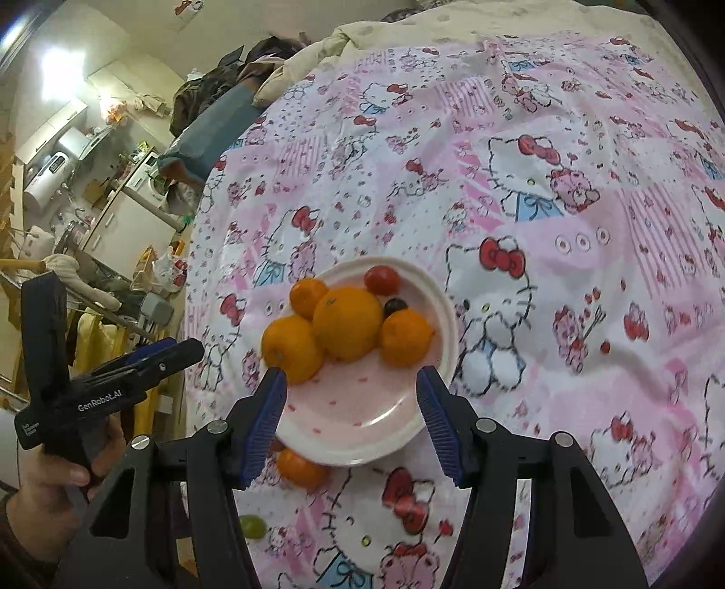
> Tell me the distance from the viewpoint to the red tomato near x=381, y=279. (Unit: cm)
24.7cm.
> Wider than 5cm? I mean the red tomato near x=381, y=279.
No.
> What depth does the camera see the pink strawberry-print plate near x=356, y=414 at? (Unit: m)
0.231m.
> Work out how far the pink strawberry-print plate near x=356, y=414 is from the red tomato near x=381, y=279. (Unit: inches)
4.8in.
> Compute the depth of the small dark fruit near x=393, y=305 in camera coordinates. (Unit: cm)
24.1cm.
